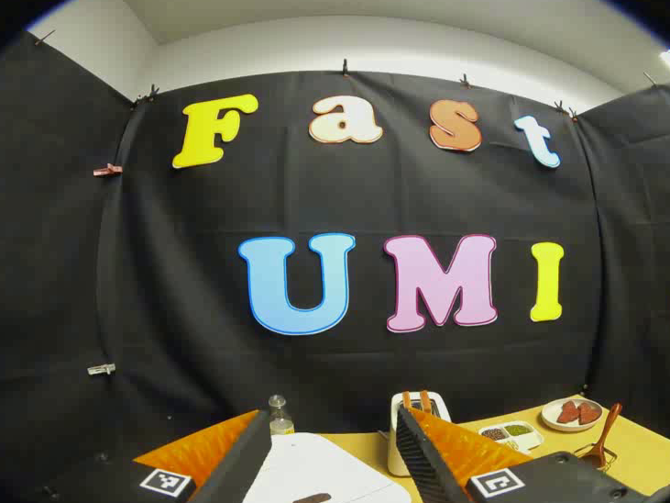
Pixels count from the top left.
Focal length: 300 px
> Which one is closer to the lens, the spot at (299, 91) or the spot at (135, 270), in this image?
the spot at (135, 270)
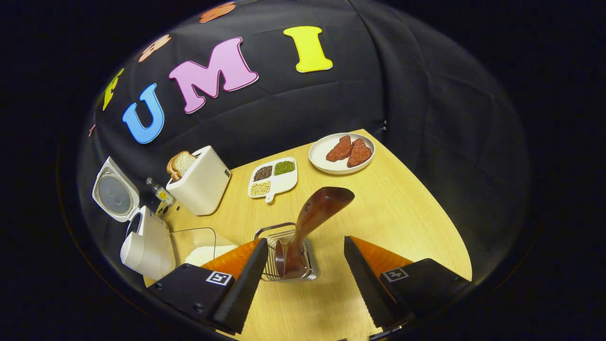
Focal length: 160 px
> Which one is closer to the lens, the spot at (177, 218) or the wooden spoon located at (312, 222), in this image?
the wooden spoon located at (312, 222)
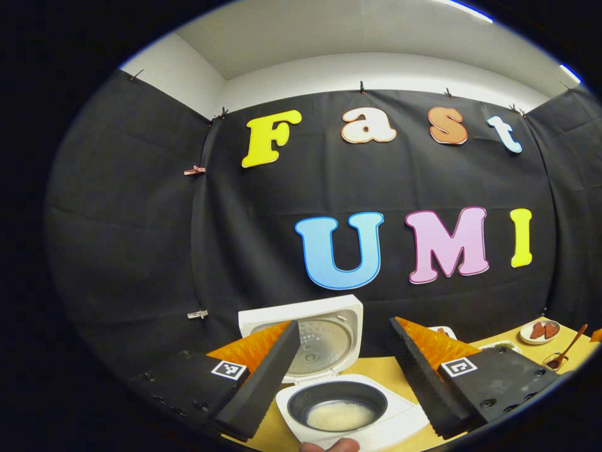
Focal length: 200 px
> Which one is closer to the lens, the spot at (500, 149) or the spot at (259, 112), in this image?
the spot at (500, 149)
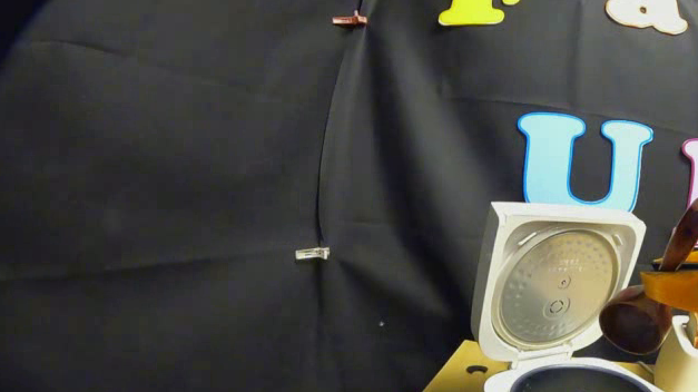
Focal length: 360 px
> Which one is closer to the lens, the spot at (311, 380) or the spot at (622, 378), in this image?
the spot at (622, 378)
